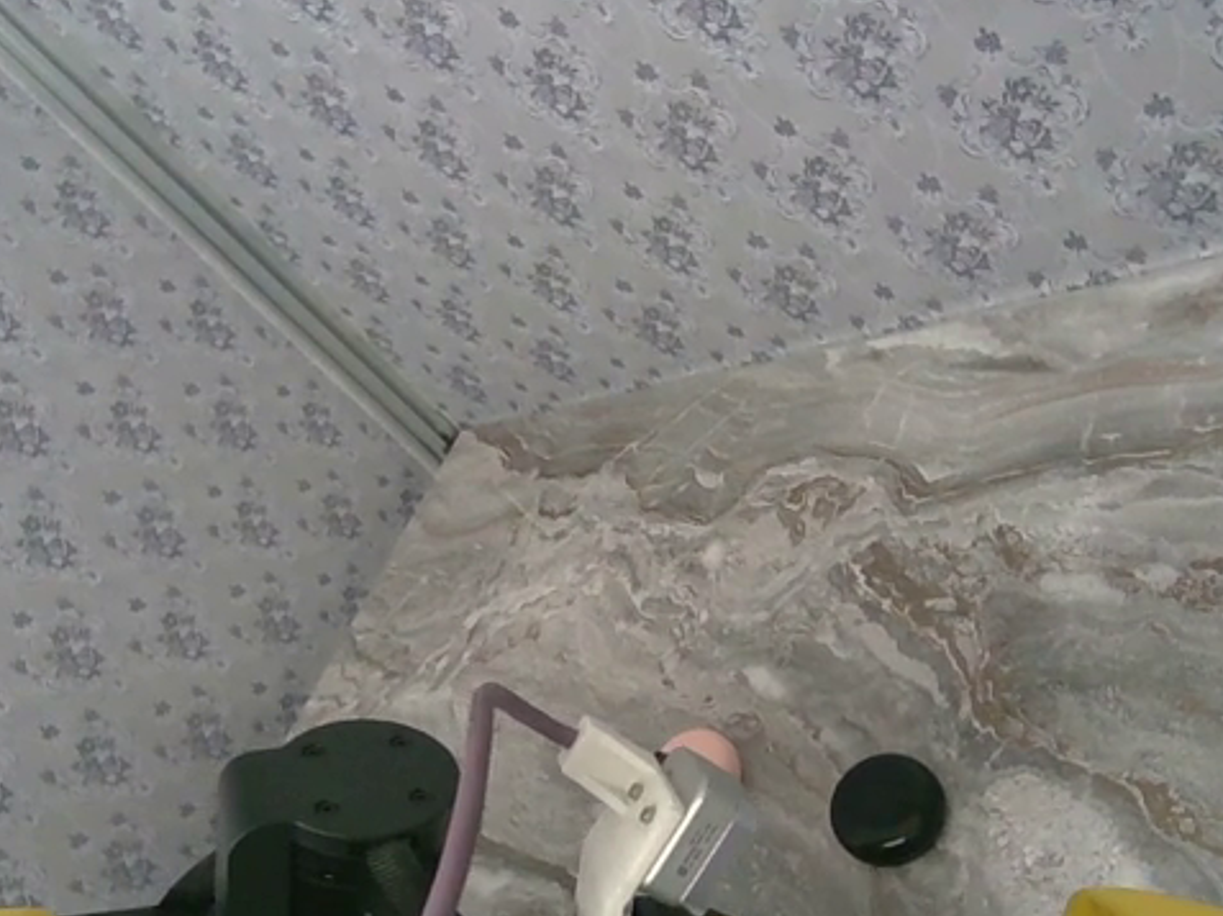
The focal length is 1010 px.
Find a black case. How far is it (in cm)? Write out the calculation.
Location: (888, 806)
Edge pixels: (848, 769), (930, 851)
Size in the image = √((930 - 848)² + (851 - 769)²) = 116 px
Real size ≈ 4.8 cm
Depth = focal length · real size / size in the image = 1010 · 4.8 / 116 = 41.8 cm
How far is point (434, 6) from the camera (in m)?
0.596
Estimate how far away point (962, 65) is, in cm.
49.8
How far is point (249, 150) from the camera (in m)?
0.772
